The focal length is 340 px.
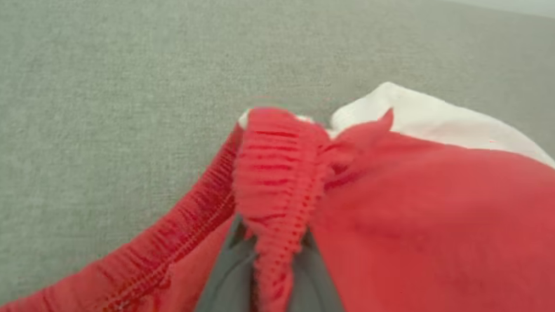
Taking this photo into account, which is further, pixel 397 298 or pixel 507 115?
pixel 507 115

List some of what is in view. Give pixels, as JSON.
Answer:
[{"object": "gathered elastic waistband", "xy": [275, 164]}]

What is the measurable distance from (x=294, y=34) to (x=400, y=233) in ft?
0.551

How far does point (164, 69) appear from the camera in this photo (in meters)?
0.196

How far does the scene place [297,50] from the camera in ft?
0.781

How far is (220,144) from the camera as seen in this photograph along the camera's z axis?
0.581 feet

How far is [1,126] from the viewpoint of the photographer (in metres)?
0.152

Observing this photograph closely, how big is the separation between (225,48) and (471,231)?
171mm

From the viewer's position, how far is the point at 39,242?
0.130 m

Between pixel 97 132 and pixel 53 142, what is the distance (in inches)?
0.76

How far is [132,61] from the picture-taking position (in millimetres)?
194

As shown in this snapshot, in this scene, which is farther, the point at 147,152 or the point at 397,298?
the point at 147,152

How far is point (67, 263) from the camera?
0.422ft

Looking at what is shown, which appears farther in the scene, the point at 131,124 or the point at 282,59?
the point at 282,59

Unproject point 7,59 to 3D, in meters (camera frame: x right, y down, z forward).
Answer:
(-0.141, -0.051, 0.173)

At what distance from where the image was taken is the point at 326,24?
0.269 metres

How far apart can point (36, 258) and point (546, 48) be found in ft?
1.505

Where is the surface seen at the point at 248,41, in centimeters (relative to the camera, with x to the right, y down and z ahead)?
(-1.9, -7.6, 23.1)
